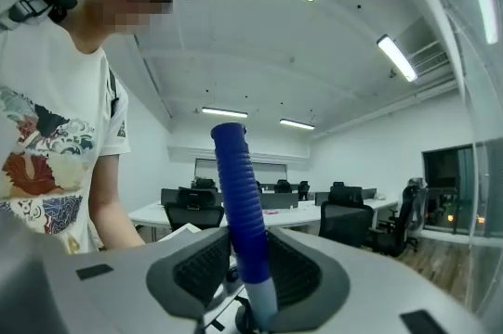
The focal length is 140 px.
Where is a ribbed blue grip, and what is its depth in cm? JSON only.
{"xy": [236, 172], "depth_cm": 10.2}
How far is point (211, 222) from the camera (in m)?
1.191
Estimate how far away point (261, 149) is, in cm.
516.4
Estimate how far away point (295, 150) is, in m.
5.535
